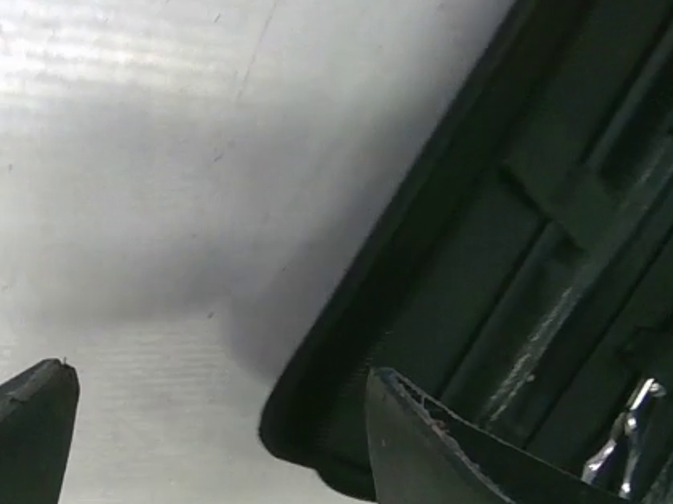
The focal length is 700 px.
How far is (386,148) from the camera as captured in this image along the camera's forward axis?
8.85 inches

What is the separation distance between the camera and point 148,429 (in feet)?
0.711

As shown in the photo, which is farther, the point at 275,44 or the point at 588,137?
the point at 588,137

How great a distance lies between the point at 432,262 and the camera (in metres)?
0.218

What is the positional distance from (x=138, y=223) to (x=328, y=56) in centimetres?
7.5

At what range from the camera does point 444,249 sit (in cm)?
21.9

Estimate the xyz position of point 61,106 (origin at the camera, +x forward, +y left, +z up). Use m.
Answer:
(0.190, 0.077, 0.041)

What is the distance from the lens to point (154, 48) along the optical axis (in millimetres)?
196

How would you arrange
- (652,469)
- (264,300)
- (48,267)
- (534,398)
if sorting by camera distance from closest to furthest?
(48,267)
(264,300)
(534,398)
(652,469)

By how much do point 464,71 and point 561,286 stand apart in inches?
3.05

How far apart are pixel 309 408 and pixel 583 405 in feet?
0.369

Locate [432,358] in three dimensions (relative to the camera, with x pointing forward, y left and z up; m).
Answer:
(0.226, -0.030, -0.034)

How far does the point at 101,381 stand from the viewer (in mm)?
209

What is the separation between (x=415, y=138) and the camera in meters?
0.227

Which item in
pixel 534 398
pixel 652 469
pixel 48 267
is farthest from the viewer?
pixel 652 469

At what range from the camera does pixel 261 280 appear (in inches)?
8.65

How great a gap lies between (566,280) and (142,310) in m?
0.140

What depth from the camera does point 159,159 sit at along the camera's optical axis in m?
0.202

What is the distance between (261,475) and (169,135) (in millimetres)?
118

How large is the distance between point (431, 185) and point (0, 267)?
12.8 cm

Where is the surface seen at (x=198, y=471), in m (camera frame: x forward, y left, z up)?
(0.226, 0.046, -0.074)

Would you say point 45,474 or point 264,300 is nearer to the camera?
point 45,474

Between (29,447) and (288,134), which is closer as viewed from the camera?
(29,447)
